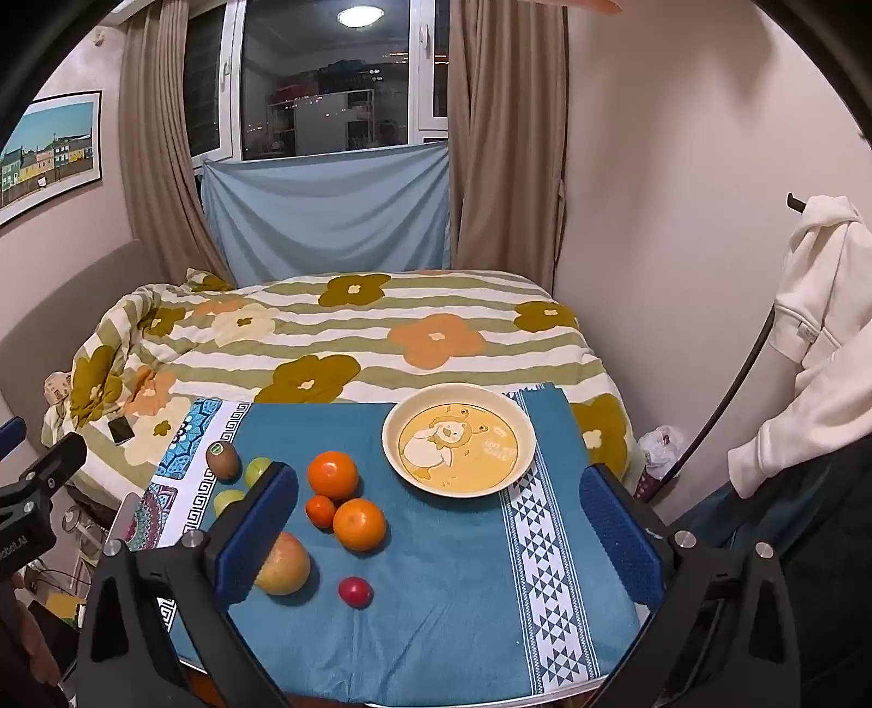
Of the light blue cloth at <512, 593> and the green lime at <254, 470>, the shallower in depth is the light blue cloth.
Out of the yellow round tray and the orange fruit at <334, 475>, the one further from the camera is the yellow round tray.
